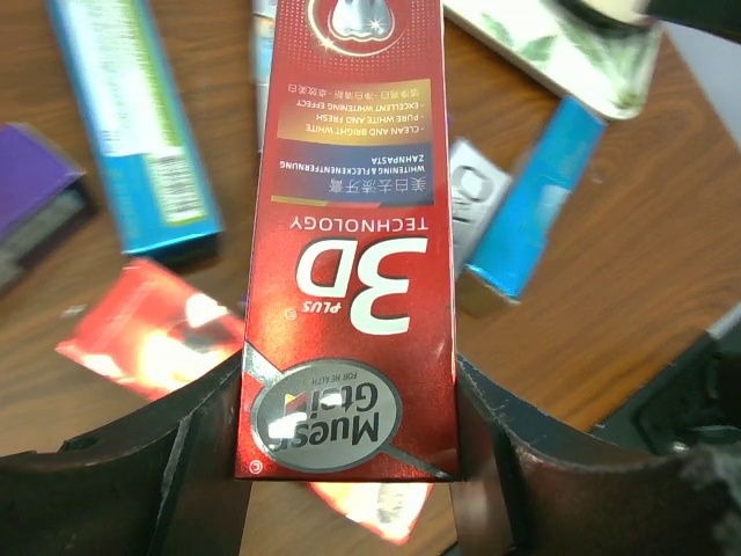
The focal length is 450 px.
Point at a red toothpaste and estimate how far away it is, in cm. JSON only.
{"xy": [349, 377], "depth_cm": 11.5}
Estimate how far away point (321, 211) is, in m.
0.130
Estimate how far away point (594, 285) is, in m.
0.375
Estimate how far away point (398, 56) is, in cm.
14.6
